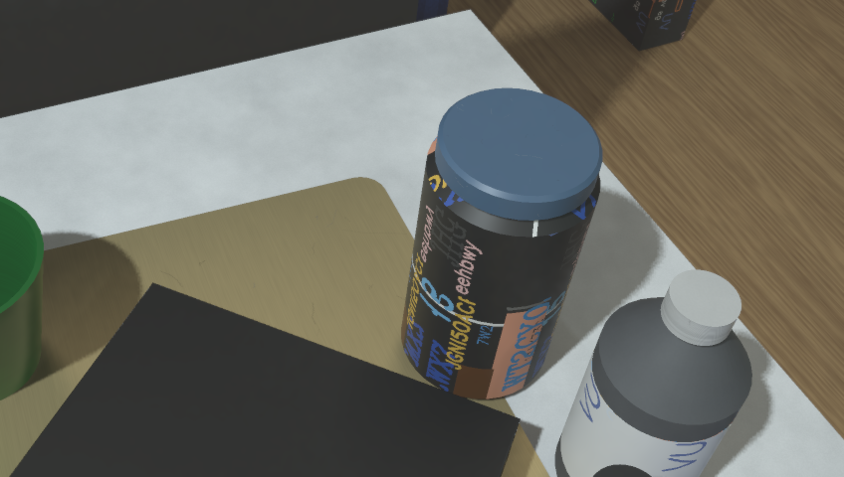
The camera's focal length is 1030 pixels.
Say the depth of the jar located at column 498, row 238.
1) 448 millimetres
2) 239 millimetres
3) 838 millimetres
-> 1)
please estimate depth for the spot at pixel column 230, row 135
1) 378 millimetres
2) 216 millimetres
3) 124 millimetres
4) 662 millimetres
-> 4)
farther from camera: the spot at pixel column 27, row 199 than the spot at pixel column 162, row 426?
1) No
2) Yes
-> 2)
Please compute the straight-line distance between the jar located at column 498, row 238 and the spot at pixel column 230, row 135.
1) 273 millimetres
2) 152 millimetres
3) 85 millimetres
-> 1)
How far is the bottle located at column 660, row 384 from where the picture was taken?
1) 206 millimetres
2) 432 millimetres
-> 2)
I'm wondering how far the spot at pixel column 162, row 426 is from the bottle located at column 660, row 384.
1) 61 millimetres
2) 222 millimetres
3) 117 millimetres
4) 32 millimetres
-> 2)
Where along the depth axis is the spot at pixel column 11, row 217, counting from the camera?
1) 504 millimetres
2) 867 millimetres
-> 1)
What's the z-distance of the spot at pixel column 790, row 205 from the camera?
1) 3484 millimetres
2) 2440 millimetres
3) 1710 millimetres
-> 3)
